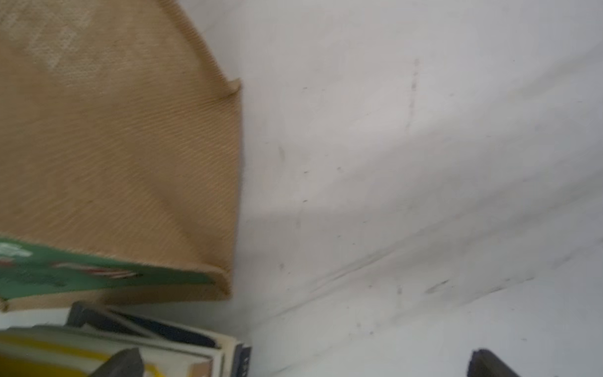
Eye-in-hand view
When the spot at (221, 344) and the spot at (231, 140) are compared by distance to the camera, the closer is the spot at (221, 344).
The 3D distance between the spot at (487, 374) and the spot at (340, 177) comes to 18 cm.
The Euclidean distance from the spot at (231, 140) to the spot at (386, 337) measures 18 cm.
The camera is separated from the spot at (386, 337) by 21 cm.
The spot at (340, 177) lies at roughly 25 cm from the camera.
